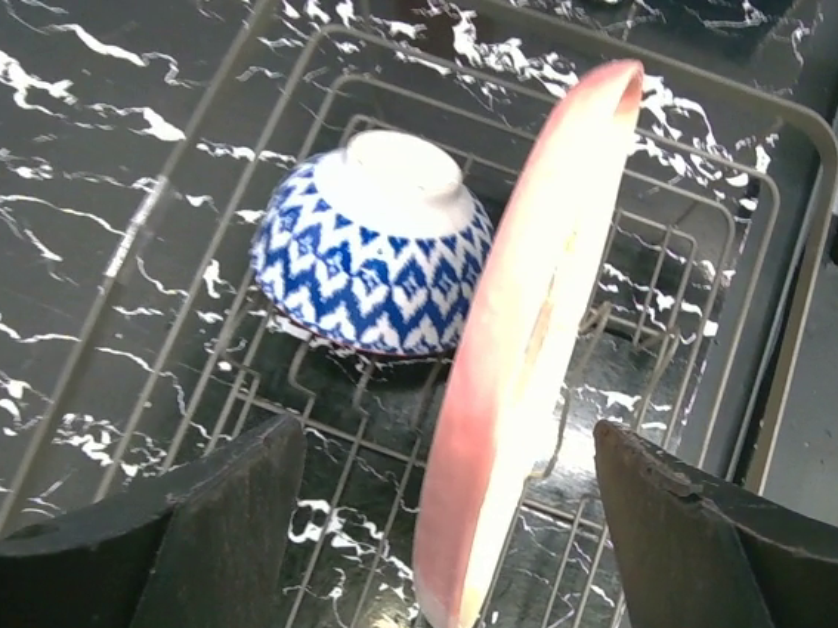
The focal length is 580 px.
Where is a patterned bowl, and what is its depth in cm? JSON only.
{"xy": [373, 243], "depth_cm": 22.0}
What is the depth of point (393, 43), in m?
0.36
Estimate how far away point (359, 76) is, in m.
0.36
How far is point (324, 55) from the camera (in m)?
0.36
